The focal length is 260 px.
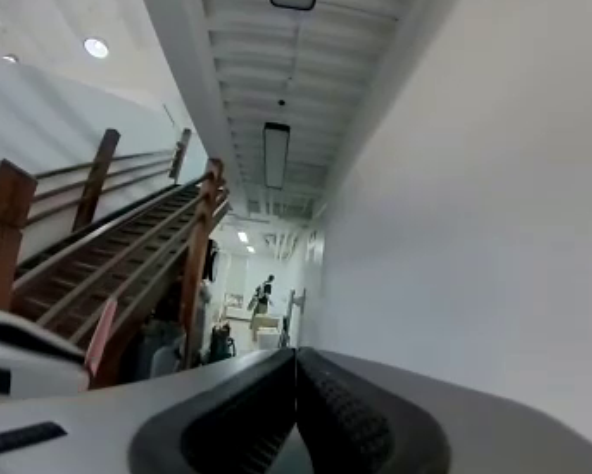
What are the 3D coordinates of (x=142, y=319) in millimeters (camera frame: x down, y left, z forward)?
(688, 1259, 1923)

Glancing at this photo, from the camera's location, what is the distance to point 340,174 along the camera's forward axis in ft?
7.752

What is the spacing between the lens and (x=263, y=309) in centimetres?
383.4

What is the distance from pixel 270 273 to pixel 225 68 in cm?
297.4

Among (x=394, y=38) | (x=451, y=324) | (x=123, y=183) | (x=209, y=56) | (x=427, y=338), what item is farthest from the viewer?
(x=123, y=183)

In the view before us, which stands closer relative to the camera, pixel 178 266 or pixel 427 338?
pixel 427 338

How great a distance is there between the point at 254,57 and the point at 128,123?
2.307 metres

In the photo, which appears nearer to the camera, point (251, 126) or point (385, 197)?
point (385, 197)

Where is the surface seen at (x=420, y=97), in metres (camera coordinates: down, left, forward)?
(-0.568, -0.507, 0.920)

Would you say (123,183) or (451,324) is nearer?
(451,324)

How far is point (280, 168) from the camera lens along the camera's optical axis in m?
2.445

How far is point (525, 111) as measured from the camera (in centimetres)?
41.5

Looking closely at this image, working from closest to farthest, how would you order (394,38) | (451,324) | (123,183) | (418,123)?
(451,324) < (418,123) < (394,38) < (123,183)

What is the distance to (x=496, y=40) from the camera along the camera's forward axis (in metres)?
0.463

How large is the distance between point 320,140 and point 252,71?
0.935 metres

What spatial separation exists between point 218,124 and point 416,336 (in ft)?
7.030

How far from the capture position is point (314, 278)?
3.294 metres

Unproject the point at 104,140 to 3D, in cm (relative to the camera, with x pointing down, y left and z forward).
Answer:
(-112.3, 226.7, 256.0)

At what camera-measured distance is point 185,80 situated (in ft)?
5.204

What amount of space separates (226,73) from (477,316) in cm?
198.7

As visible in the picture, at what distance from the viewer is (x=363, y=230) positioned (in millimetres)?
1639

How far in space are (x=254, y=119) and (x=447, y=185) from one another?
186.4 cm

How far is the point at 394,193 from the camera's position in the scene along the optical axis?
3.870 feet
